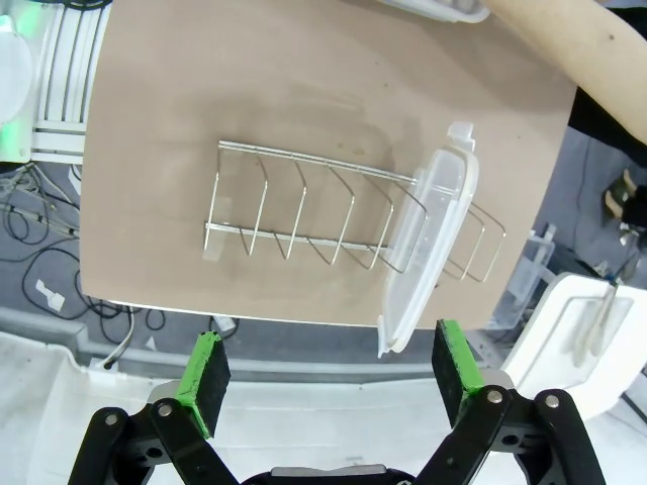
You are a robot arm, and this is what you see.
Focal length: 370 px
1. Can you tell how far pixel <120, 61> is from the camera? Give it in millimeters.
282 mm
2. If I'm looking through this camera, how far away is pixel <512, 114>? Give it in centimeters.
41.5 cm
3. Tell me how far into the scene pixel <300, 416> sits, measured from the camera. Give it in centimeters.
154.4 cm
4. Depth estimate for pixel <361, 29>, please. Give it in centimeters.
32.9 cm
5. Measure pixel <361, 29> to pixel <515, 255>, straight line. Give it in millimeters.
398 mm
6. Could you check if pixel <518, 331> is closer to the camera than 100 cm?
nope
